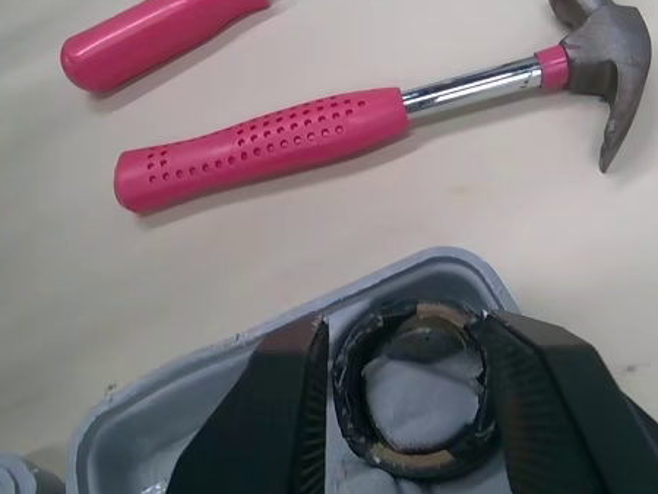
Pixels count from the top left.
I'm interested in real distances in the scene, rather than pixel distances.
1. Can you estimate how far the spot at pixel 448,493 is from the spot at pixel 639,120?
12.9 centimeters
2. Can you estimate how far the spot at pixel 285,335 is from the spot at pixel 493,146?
12.9 centimeters
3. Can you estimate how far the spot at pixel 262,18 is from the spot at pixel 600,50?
14.2 centimeters
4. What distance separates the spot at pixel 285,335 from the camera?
8.7 centimeters
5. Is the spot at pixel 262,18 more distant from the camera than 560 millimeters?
No
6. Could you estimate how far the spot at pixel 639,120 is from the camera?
17.9 centimeters
